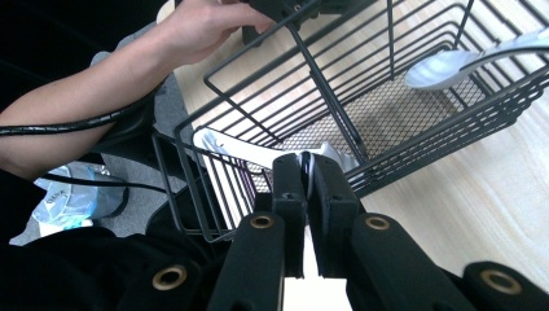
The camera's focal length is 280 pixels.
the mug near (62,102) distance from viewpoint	mug not visible
nearer item, the white spoon near (259,154) vs point (69,33)	the white spoon near (259,154)
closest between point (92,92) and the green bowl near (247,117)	not found
